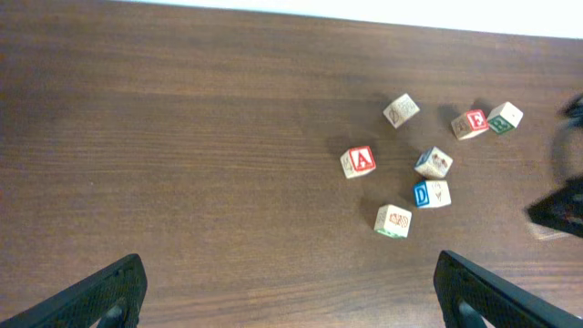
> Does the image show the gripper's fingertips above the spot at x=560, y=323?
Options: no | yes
yes
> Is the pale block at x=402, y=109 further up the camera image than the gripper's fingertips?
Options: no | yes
yes
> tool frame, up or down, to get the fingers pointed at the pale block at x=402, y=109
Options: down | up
down
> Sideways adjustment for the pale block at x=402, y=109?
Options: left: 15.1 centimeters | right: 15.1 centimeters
right: 15.1 centimeters
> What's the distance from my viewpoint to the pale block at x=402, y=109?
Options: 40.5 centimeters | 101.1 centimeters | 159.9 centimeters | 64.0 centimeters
40.5 centimeters
